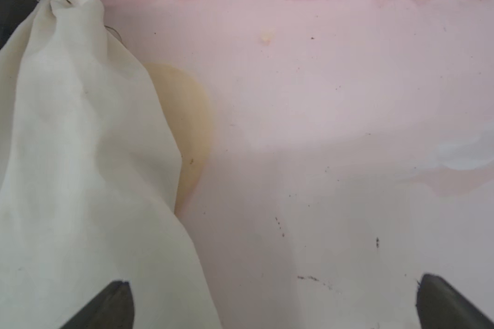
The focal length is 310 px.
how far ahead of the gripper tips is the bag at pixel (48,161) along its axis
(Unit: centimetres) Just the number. 4.5
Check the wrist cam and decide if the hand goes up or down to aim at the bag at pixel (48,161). up
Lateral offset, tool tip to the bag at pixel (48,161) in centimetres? 9.4 to the left
